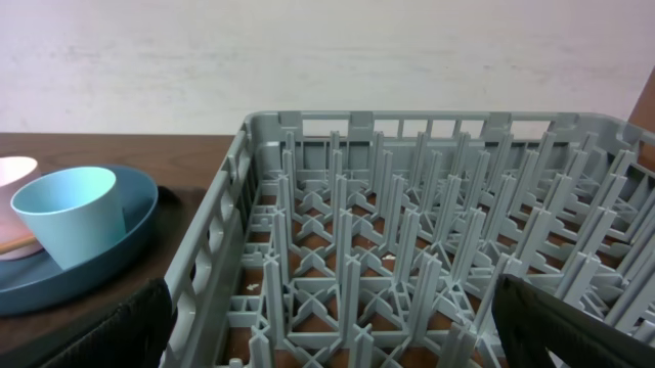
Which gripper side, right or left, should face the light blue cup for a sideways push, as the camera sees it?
left
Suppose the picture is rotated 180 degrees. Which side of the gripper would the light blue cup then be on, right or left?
right
